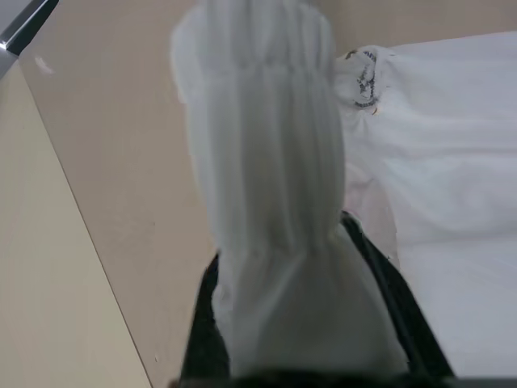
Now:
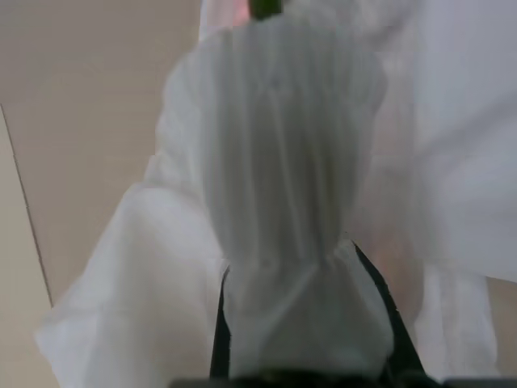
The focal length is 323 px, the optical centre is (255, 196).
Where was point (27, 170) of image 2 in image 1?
[144, 340]
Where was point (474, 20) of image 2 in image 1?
[502, 203]
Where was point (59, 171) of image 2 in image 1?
[175, 340]
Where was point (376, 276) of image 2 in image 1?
on the gripper
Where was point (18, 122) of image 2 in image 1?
[128, 297]
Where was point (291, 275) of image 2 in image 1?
on the gripper
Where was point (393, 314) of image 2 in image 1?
on the gripper
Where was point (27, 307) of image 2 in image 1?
out of view
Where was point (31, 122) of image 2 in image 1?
[141, 297]
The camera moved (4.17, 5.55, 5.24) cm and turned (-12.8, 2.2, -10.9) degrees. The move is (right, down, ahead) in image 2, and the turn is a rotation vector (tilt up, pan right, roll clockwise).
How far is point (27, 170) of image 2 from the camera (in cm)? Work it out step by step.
In image 1: (144, 340)
Lens distortion: small
With the camera's turn undone = (144, 340) rotated by (12.8, -2.2, 10.9) degrees = (120, 239)
Parallax in x = 120 - 27 = 93 px
Pixels from centre = 120 - 255 = -135 px
Depth = (focal length * move right - pixels from centre * move ahead) / parallax = (323 * 4.17 - (-135) * 5.24) / 93 = (1346.91 - (-707.4)) / 93 = 2054.31 / 93 = 22.1 cm
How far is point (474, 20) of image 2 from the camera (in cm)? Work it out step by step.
In image 1: (502, 203)
Lens distortion: too large to triangulate
Depth: about 11.6 cm
